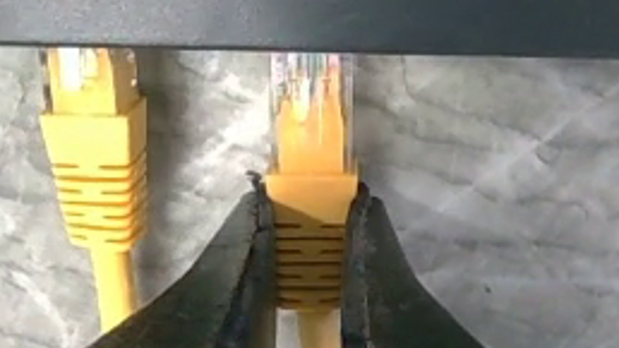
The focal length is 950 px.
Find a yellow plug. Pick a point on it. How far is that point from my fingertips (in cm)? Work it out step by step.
Where the fingertips would meet: at (312, 217), depth ≈ 14.9 cm
Yellow plug: at (97, 111), depth ≈ 13.5 cm
Ahead = object depth − fingertip depth = 13.5 − 14.9 = -1.4 cm
Right of the fingertips ≈ -3.0 cm
Down from the fingertips ≈ -1.7 cm
Total distance = √(ahead² + right² + down²) = √((-1.4)² + (-3.0)² + (-1.7)²) = 3.7 cm
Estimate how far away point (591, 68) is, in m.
0.140
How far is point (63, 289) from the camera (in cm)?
16.1
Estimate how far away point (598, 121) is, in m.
0.143
